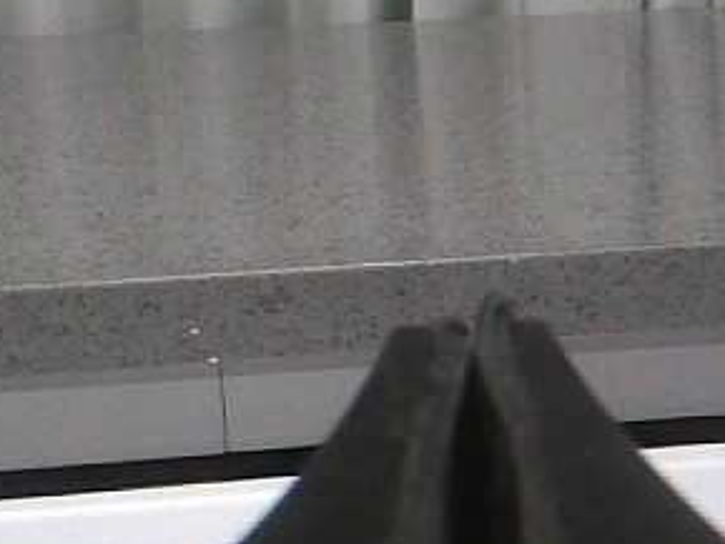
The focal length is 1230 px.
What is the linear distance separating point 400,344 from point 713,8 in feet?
3.431

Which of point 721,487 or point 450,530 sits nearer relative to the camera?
point 450,530

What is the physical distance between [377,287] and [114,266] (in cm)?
11.1

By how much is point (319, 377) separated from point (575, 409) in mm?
445

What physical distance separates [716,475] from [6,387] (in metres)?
0.297

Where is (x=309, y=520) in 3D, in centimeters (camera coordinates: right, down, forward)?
(-0.3, 1.5, 8.1)

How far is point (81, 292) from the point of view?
1.683 feet

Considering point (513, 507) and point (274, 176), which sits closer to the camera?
point (513, 507)

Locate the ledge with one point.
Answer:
[467,149]

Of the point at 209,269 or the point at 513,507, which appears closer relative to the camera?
the point at 513,507

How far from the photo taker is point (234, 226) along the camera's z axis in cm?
57.3

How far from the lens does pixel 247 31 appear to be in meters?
1.065

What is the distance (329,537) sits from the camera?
0.078m

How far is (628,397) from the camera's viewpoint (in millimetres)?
547

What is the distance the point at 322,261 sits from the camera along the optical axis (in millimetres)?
522

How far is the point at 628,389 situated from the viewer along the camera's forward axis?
54.7cm

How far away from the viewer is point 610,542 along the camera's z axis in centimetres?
7.6

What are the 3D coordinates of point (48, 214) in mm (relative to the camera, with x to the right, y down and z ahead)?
(-148, -28, 603)
